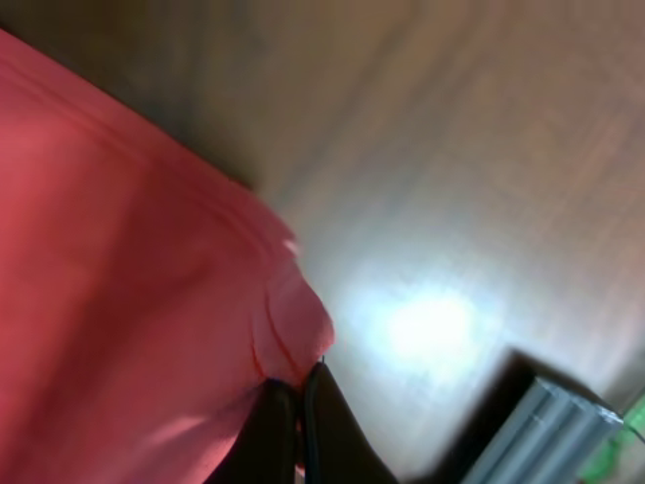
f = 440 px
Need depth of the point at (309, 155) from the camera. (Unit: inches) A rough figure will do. The range from the camera to the point at (309, 155) is 8 inches.
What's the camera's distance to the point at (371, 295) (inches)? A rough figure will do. The point at (371, 295) has a depth from the camera of 9 inches.
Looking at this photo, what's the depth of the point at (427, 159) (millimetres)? The point at (427, 159) is at a depth of 222 millimetres.
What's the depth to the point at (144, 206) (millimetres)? In camera coordinates, the point at (144, 206) has a depth of 206 millimetres.
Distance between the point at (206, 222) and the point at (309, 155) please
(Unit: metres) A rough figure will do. From the point at (206, 222) to the point at (309, 155) it is 0.06 metres.
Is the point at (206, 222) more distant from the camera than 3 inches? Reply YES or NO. YES
